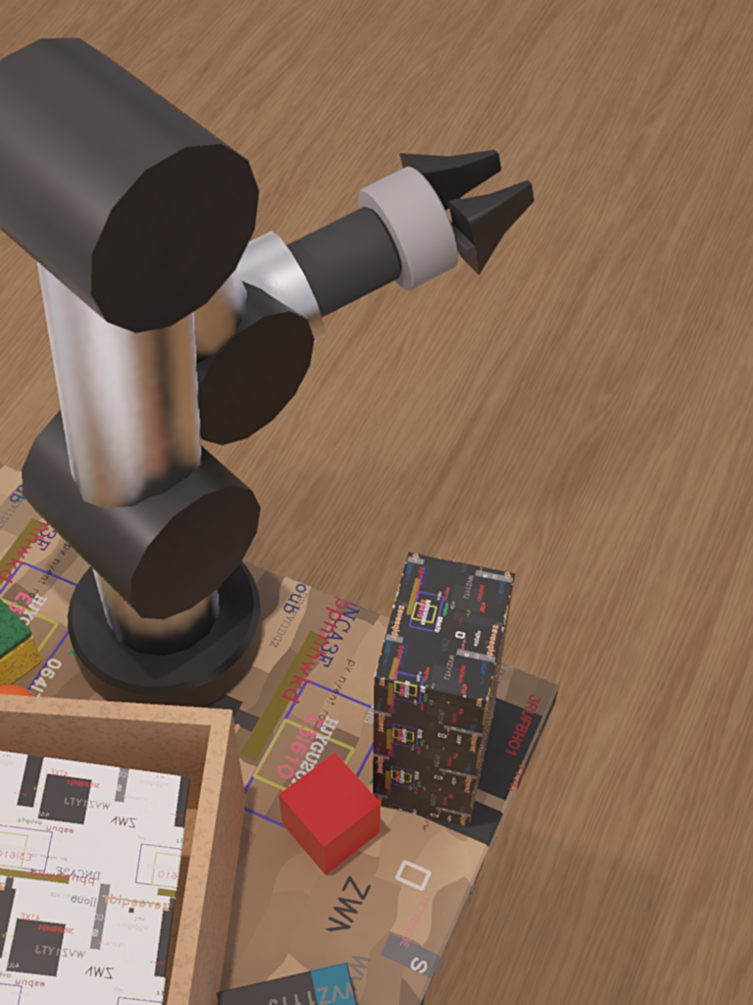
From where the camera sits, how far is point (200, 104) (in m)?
2.285

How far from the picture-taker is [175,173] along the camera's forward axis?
24.51 inches

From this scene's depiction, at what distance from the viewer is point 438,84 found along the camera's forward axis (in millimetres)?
2320

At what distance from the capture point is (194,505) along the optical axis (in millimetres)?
800

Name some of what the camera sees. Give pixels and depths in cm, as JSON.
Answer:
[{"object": "cube", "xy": [329, 813], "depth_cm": 85.5}]

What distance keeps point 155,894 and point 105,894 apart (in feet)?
0.085

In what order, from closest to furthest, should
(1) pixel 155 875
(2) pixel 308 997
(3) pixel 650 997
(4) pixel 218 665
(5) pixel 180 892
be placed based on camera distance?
1. (1) pixel 155 875
2. (2) pixel 308 997
3. (5) pixel 180 892
4. (4) pixel 218 665
5. (3) pixel 650 997

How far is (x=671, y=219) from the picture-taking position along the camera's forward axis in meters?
2.131

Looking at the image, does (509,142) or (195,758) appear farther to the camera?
(509,142)

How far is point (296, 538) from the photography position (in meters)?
1.773

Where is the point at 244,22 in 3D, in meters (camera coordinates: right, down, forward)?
(-0.226, -0.823, 2.419)

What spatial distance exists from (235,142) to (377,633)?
1427 millimetres

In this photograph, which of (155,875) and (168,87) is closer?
(155,875)

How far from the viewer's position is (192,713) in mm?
810

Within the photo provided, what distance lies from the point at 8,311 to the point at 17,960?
143.9 cm

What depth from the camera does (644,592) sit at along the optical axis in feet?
5.672

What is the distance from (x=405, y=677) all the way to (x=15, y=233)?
12.21 inches

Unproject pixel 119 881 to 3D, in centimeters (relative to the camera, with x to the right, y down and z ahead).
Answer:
(-13.5, 19.8, 73.8)
